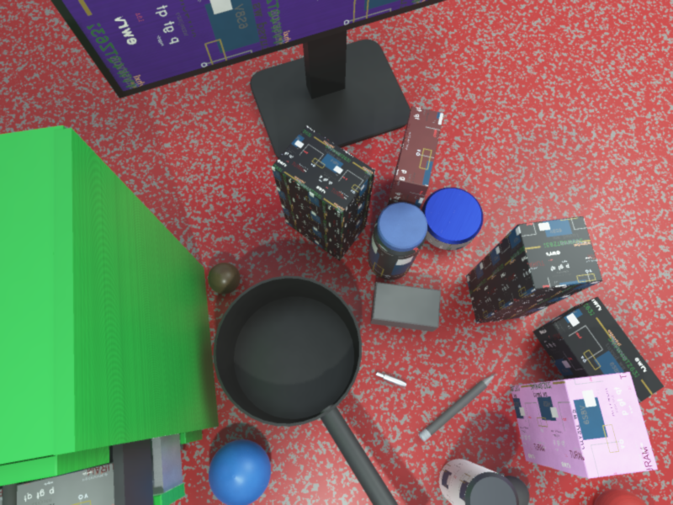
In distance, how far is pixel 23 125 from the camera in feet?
2.47

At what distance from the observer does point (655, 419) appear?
62.6 cm

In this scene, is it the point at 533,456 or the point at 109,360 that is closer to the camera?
the point at 109,360

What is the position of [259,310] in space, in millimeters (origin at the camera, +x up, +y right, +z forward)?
(-79, -104, 663)

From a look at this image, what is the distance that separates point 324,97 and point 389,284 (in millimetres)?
319

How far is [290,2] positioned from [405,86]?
27.4 cm

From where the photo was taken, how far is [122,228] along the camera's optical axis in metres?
0.41

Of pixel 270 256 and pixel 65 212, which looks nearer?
pixel 65 212

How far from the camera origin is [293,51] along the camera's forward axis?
31.28 inches

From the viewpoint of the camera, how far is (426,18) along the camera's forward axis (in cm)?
81.5

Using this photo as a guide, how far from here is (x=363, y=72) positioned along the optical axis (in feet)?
2.53

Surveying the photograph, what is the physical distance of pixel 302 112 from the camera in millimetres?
749

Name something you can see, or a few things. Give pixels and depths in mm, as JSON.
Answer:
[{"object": "jar", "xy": [396, 240], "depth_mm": 549}, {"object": "box", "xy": [324, 191], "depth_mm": 527}]

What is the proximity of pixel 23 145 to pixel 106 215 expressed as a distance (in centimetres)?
7.1

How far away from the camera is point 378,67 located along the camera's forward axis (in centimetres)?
77.4

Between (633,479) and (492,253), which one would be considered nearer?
(492,253)

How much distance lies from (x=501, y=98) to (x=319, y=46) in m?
0.31

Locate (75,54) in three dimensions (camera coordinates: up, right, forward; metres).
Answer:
(0.321, -0.423, 0.792)
